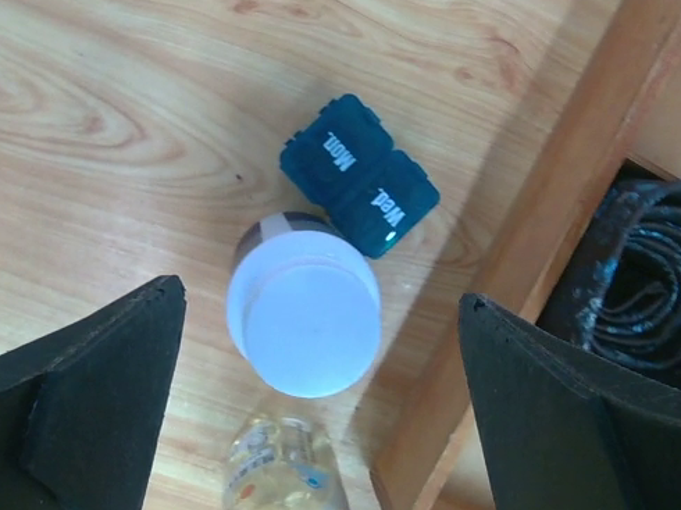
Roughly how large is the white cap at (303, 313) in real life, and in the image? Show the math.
Physical size ≈ 4.8 cm
Edges: (303, 231), (303, 396)
Size in the image = 396 − 231 = 165 px
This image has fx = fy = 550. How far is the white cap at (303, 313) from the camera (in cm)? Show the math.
Depth = focal length × physical size / size in the image = 550 × 4.8 / 165 = 16.0 cm
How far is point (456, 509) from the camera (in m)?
0.247
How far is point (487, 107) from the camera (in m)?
0.236
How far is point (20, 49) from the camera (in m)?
0.211
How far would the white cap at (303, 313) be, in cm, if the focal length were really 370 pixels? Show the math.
Depth = focal length × physical size / size in the image = 370 × 4.8 / 165 = 10.8 cm
